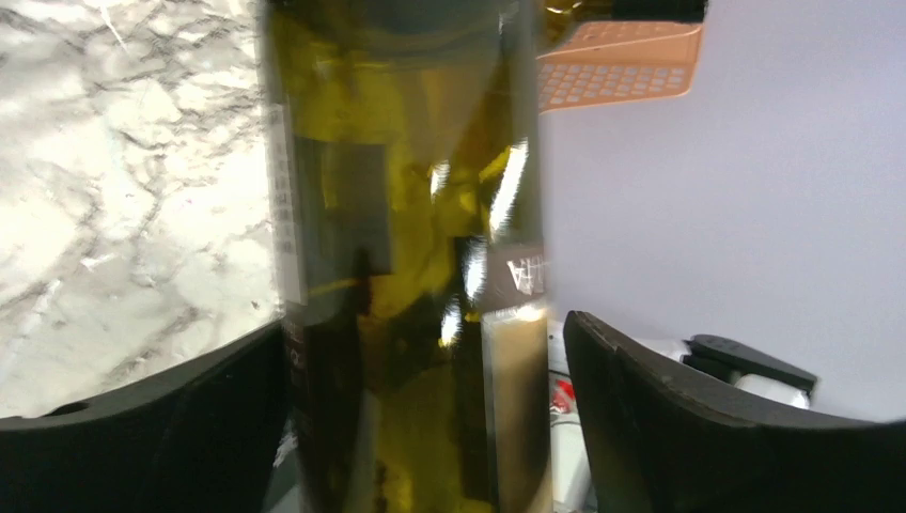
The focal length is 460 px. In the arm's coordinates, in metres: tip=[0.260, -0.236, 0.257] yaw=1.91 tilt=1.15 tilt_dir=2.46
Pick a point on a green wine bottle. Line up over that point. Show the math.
Green wine bottle: pixel (397, 77)
Going straight down, the gripper lands at: (52, 220)
Gap right in the picture ≈ -0.028 m, after correcting for the viewing angle (in raw pixels, the point is right of the landing spot)
Gap up in the picture ≈ 0.073 m
Picture right, in the arm's axes = (cos(yaw), sin(yaw)) = (cos(1.91), sin(1.91)) = (-0.333, 0.943)
Picture up, in the arm's axes = (-sin(yaw), cos(yaw)) = (-0.943, -0.333)
Move = gap right × picture right + gap up × picture up = -0.028 × (-0.333, 0.943) + 0.073 × (-0.943, -0.333) = (-0.060, -0.051) m
New position = tip + move = (0.260, -0.236) + (-0.060, -0.051) = (0.200, -0.287) m
Distance to move = √((-0.060)² + (-0.051)²) = 0.079 m
Lined up already (within 0.02 m)? 0.079 ≥ 0.02, so no
